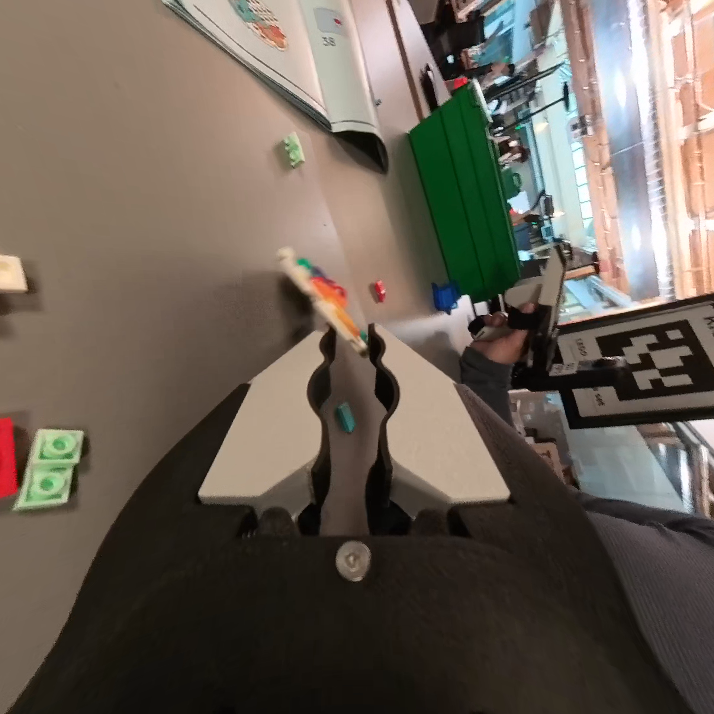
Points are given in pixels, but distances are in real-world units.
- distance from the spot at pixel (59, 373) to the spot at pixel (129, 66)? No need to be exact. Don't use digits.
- Eleven centimetres.
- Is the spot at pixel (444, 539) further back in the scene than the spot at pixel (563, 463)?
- Nope.
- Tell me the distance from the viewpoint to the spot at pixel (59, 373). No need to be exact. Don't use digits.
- Eight centimetres.
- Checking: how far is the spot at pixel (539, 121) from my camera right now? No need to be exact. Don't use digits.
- Four hundred ninety-seven centimetres.
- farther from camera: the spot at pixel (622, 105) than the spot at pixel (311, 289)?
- Yep.
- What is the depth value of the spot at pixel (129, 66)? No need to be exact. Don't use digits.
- Eleven centimetres.
